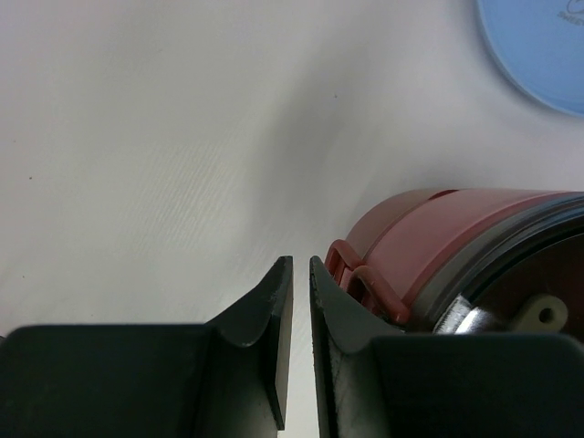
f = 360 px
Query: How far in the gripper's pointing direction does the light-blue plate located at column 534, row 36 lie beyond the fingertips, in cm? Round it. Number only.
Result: 20
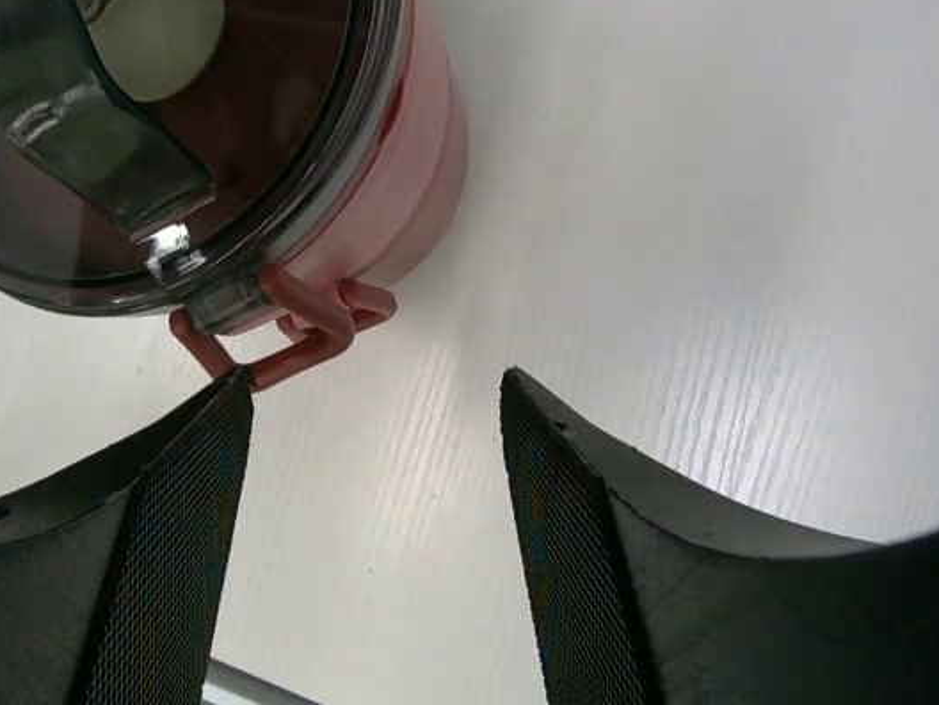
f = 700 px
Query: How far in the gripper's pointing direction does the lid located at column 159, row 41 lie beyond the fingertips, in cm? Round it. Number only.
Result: 7
